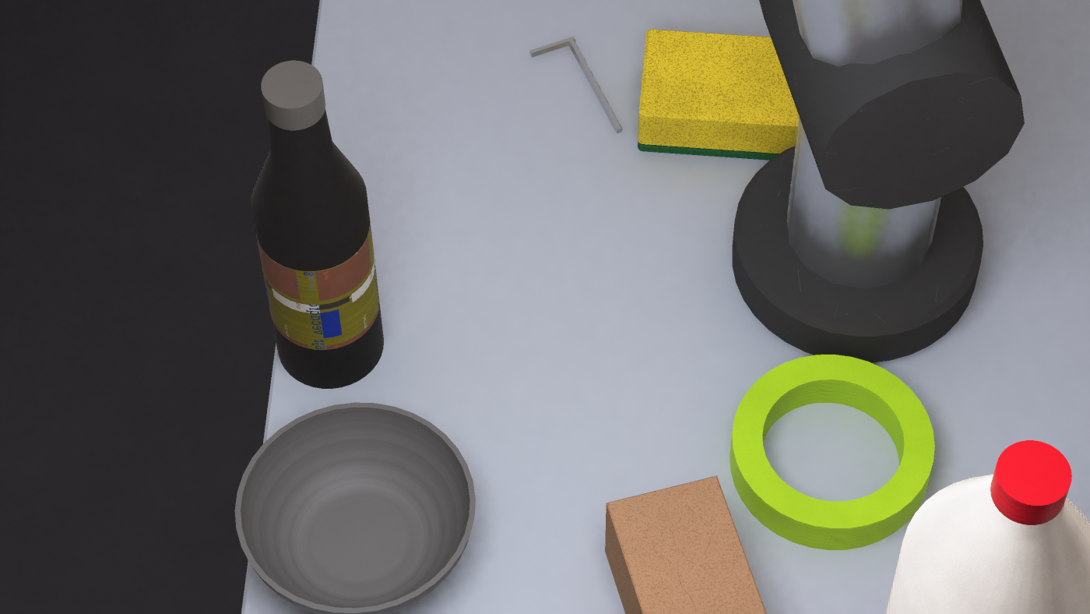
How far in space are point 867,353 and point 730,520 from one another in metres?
0.157

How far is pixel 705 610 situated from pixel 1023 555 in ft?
0.876

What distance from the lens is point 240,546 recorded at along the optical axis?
2122 mm

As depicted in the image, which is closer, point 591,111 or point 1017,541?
point 1017,541

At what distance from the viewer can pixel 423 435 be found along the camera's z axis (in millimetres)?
1315

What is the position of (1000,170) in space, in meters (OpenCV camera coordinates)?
(0.268, -0.080, 1.450)

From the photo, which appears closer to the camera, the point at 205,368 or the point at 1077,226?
the point at 1077,226

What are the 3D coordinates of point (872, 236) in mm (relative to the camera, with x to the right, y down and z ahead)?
(176, -38, 1321)

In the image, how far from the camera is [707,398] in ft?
4.477

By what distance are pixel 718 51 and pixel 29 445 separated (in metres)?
0.955

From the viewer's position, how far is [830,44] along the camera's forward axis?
3.927 ft

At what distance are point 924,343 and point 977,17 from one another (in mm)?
219

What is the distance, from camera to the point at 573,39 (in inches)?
59.19

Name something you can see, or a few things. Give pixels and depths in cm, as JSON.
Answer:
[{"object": "hex key", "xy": [586, 72], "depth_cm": 148.9}, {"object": "bowl", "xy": [355, 509], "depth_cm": 132.3}]

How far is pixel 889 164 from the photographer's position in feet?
4.059

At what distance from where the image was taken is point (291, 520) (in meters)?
1.315

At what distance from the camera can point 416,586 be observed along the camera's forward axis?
1287mm

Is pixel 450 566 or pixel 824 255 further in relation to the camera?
pixel 824 255
